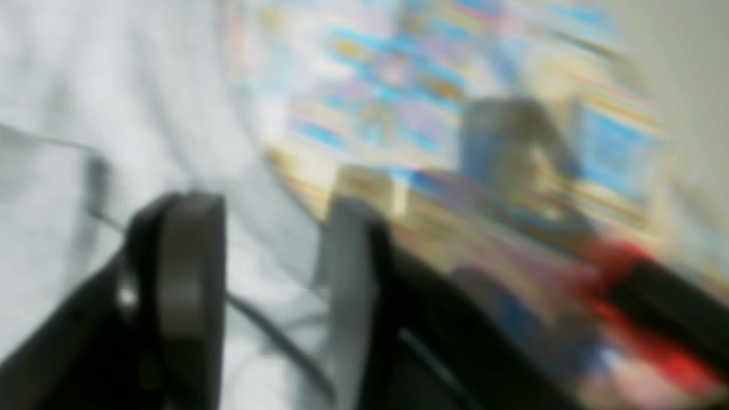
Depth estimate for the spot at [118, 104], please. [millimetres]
Roughly 237 millimetres.
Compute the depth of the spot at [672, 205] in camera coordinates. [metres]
Roughly 0.246 metres.
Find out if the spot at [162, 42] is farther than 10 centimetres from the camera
Yes.
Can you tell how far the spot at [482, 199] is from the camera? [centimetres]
Roughly 23.9 centimetres.
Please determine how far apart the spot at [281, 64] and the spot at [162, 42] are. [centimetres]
Roughly 5.4 centimetres.
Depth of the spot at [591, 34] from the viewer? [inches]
Roughly 10.2 inches.
